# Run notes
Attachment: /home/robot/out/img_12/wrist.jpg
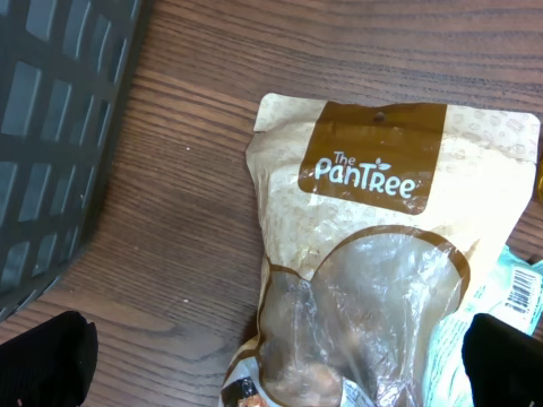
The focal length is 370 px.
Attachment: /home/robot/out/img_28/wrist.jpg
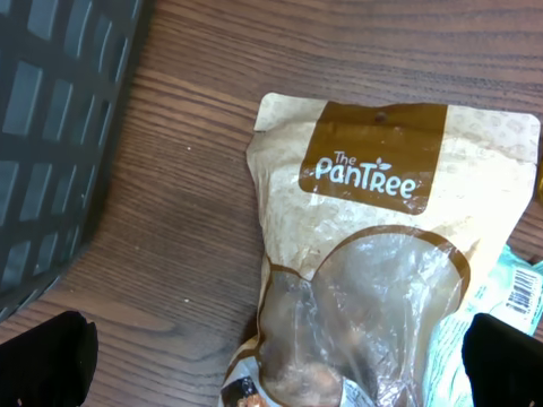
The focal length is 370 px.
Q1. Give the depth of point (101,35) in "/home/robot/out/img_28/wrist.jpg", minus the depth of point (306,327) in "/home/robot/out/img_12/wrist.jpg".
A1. -2.9 centimeters.

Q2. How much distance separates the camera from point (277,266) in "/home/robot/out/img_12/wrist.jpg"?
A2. Approx. 20.7 centimeters.

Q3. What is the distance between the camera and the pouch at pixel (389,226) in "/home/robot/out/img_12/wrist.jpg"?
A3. Approx. 19.8 centimeters.

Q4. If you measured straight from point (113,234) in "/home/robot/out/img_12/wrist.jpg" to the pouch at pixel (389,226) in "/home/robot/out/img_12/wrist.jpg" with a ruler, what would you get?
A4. Approx. 18.5 centimeters.

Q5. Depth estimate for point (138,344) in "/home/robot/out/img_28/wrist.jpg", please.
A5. Approx. 26.1 centimeters.

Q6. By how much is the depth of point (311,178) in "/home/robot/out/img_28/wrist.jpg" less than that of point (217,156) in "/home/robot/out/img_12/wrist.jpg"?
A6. 4.2 centimeters.

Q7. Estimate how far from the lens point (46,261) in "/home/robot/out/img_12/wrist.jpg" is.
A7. Approx. 18.4 centimeters.

